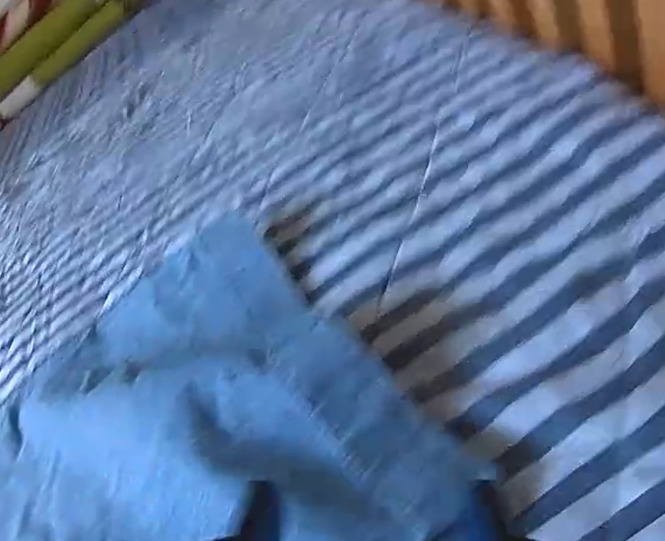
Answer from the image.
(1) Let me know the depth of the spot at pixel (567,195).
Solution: I'd say 0.237 m.
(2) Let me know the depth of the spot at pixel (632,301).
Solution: I'd say 0.188 m.
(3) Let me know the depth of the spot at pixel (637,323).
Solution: I'd say 0.182 m.
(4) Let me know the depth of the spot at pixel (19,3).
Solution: I'd say 1.139 m.
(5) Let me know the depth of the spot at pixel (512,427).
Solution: I'd say 0.180 m.
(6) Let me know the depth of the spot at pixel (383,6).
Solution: I'd say 0.475 m.
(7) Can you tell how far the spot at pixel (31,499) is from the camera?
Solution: Looks like 0.273 m.
